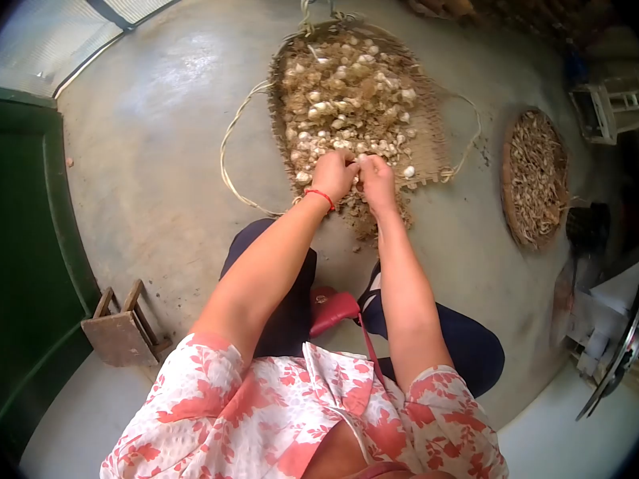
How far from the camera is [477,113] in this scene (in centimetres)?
60.3

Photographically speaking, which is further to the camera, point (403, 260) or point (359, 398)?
point (403, 260)

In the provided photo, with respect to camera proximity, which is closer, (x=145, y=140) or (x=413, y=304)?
(x=413, y=304)

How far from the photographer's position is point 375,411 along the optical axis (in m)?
0.208

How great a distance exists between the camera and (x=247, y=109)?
0.520m

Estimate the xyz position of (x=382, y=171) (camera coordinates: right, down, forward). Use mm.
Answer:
(113, -122, 420)

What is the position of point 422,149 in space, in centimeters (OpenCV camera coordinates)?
(27.4, -23.9, 58.2)

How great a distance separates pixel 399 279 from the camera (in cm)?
38.2

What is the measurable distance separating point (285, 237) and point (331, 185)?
11.5cm

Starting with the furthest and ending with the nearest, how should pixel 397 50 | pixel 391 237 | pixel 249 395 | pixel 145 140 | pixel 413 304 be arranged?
pixel 145 140, pixel 397 50, pixel 391 237, pixel 413 304, pixel 249 395

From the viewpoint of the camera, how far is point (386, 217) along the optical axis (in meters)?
0.409

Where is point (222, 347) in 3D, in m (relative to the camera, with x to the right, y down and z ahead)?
(-0.096, 0.108, 0.214)

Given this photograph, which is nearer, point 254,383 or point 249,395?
point 249,395

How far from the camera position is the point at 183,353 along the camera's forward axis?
19.3 cm

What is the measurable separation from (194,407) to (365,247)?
57.2 centimetres

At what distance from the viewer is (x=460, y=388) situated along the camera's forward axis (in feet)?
0.699

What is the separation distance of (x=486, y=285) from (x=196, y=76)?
46.93 inches

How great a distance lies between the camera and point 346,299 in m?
0.475

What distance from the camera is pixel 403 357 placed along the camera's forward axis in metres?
0.309

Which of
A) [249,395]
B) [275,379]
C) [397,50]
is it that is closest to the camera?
[249,395]

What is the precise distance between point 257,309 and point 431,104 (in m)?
0.585

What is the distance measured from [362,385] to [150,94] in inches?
31.76

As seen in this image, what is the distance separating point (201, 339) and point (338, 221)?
1.575ft
